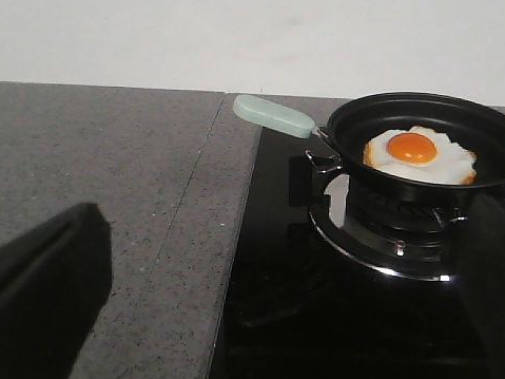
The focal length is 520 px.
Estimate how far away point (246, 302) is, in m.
0.37
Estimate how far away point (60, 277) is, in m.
0.08
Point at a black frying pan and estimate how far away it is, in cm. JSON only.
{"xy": [503, 147], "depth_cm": 43.9}
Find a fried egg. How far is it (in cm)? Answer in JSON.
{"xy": [419, 157], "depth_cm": 41.2}
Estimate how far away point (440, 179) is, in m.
0.39
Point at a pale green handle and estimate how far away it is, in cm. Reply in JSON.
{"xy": [271, 115], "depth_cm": 38.6}
